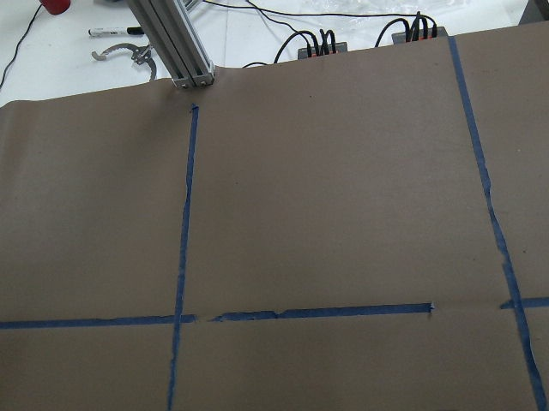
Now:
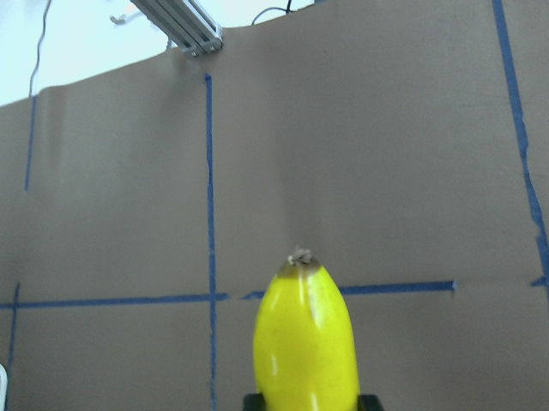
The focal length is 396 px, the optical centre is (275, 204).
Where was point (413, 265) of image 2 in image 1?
[391, 288]
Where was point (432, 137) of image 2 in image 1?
[407, 174]
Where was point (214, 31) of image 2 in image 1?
[208, 66]
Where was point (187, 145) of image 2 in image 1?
[166, 166]
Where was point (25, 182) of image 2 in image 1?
out of view
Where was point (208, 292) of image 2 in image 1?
[172, 313]
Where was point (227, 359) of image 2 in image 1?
[188, 388]
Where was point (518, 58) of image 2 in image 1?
[477, 117]
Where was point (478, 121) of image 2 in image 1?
[446, 163]
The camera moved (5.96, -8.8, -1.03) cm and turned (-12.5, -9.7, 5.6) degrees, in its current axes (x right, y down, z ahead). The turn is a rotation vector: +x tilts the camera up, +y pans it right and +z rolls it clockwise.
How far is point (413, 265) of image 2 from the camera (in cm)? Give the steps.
In image 1: (391, 288)
Lens distortion: small
Corrected for the turn = (391, 288) rotated by (12.5, 9.7, -5.6) degrees = (469, 187)
Shift in y = 187 - 265 = -78 px
Pixels from centre = 187 - 204 = -17 px
Depth = (focal length × move down - pixels from centre × move ahead) / shift = (396 × (-8.8) - (-17) × (-1.03)) / (-78) = (-3484.8 - 17.51) / (-78) = -3502.31 / (-78) = 44.9 cm
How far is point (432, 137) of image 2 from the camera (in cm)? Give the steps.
In image 1: (407, 174)
Lens distortion: small
Corrected for the turn = (407, 174) rotated by (12.5, 9.7, -5.6) degrees = (487, 60)
Shift in y = 60 - 137 = -77 px
Pixels from centre = 60 - 204 = -144 px
Depth = (focal length × move down - pixels from centre × move ahead) / shift = (396 × (-8.8) - (-144) × (-1.03)) / (-77) = (-3484.8 - 148.32) / (-77) = -3633.12 / (-77) = 47.2 cm
